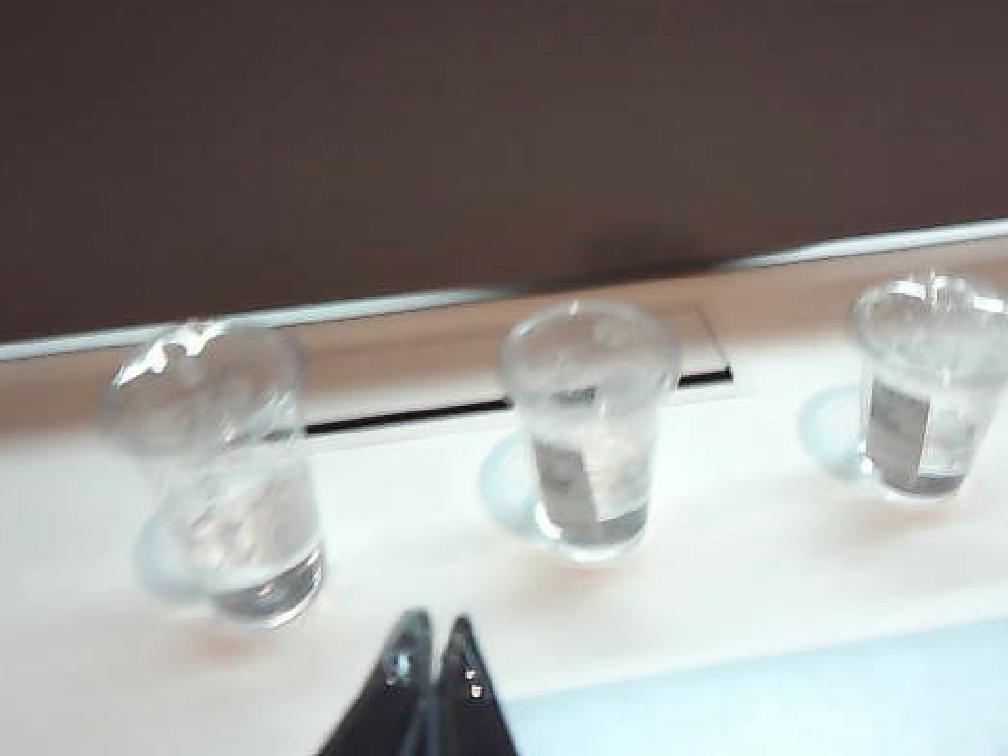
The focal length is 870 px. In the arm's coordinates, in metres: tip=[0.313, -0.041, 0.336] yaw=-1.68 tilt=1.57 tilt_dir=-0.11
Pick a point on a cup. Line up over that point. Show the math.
Cup: pixel (590, 368)
Going straight down, the gripper lands: below the image
Error right in the image ~ 0.024 m
Error up in the image ~ 0.323 m
Image right, in the arm's axes = (cos(yaw), sin(yaw)) = (cos(-1.68), sin(-1.68)) = (-0.109, -0.994)
Image up, in the arm's axes = (-sin(yaw), cos(yaw)) = (0.994, -0.109)
Move = error right * image right + error up * image up = 0.024 * (-0.109, -0.994) + 0.323 * (0.994, -0.109) = (0.318, -0.059) m
New position = tip + move = (0.313, -0.041) + (0.318, -0.059) = (0.631, -0.100) m
Length of the move = sqrt(0.318**2 + (-0.059)**2) = 0.323 m
Already lined up (within 0.02 m)? 0.323 >= 0.02, so no
